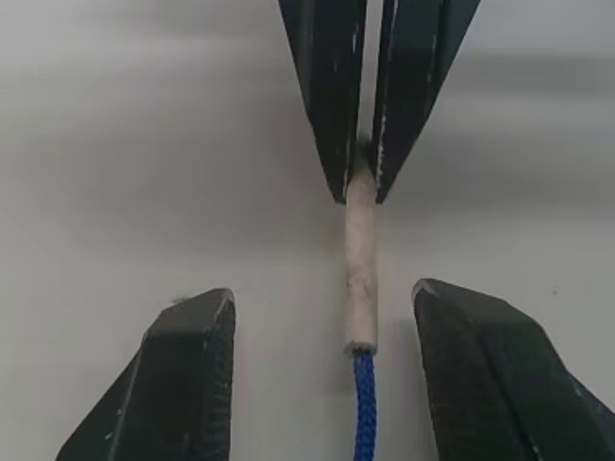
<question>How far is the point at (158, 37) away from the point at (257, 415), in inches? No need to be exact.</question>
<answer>I'd say 4 in.</answer>
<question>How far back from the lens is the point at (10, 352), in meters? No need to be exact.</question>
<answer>I'd estimate 0.11 m.</answer>
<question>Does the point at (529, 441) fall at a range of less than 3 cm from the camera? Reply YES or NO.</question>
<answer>NO.</answer>
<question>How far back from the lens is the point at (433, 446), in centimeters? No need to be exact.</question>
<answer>Somewhere near 10 cm.</answer>
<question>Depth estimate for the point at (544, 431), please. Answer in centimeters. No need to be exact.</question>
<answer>The depth is 6 cm.</answer>
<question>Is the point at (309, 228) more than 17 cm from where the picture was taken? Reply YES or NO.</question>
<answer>NO.</answer>
